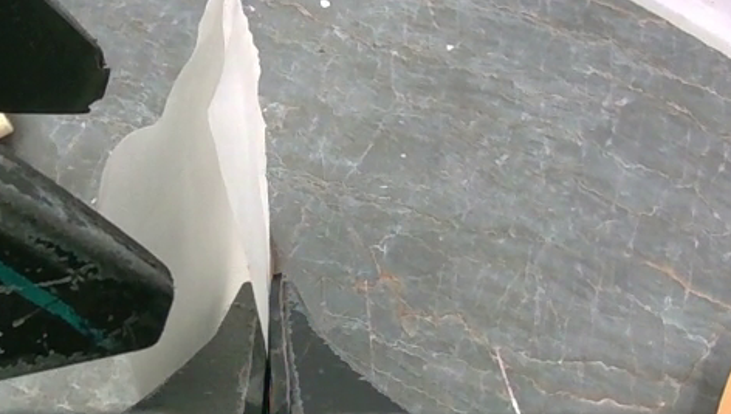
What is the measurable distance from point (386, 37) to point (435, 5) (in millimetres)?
49

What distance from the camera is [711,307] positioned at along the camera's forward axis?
0.45m

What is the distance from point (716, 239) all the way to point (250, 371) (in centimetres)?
45.1

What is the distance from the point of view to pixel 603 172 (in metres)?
0.48

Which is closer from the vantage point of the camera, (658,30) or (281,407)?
(281,407)

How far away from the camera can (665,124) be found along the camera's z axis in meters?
0.50

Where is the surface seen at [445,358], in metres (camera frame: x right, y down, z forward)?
(0.047, 0.093, 0.417)

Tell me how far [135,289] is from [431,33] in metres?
0.46

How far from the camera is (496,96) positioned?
492 millimetres

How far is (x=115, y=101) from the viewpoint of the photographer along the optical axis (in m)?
0.45

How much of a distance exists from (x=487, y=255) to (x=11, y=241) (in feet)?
1.31

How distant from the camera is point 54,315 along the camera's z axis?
72mm

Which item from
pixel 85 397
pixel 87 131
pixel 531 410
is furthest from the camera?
pixel 87 131

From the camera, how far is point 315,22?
0.50 m

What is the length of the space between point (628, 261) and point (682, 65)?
0.16 metres

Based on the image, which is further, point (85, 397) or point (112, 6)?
point (112, 6)

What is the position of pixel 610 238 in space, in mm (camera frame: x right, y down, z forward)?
(158, 21, 462)

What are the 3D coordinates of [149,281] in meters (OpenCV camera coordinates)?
(-0.027, 0.009, 0.079)

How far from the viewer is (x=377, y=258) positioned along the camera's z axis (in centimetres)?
43.5

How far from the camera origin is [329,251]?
43.2cm

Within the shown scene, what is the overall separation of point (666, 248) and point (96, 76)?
0.42m

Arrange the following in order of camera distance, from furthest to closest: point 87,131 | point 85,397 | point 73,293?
point 87,131, point 85,397, point 73,293

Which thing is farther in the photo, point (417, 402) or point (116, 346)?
point (417, 402)
